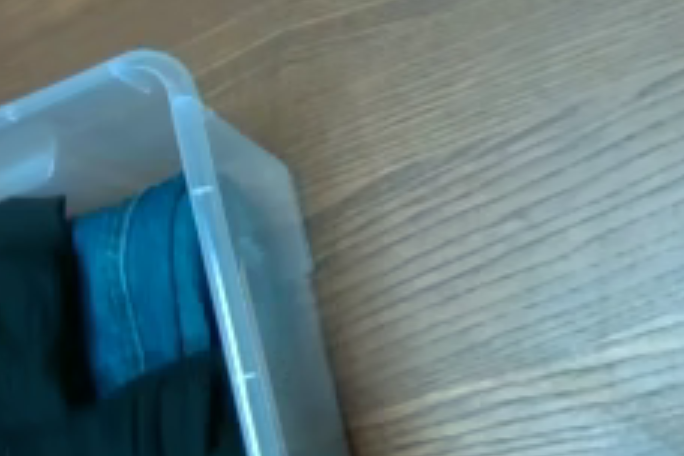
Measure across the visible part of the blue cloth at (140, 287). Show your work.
True size ≈ 8.2 cm
Edges: (124, 203), (157, 368)
Size in pixels = sqrt((157 - 124)^2 + (368 - 203)^2) = 168 px
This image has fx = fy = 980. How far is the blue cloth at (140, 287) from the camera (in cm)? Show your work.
Depth = focal length * true size / size in pixels = 980 * 8.2 / 168 = 47.8 cm
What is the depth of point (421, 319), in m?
0.513
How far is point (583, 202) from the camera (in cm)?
50.1
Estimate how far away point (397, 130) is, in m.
0.538
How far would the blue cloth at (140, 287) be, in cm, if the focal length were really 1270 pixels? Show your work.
Depth = focal length * true size / size in pixels = 1270 * 8.2 / 168 = 62.0 cm
